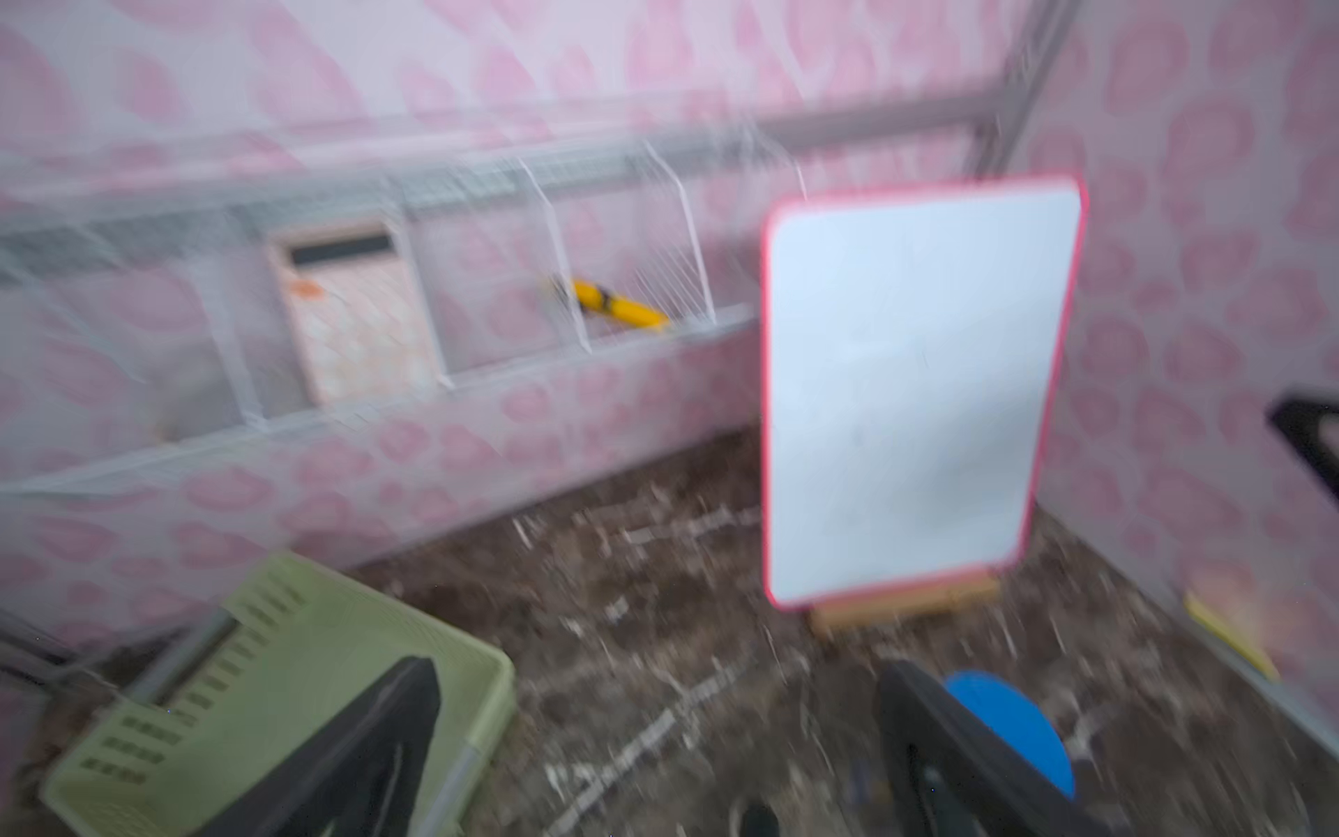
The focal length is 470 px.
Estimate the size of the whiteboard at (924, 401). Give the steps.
Physical span ≈ 32.5 cm
Edge pixels: (923, 188), (925, 583)
Apparent span = sqrt((925 - 923)^2 + (583 - 188)^2) = 395 px
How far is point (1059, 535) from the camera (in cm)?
53.9
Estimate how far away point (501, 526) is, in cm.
58.4
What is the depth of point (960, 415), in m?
0.391
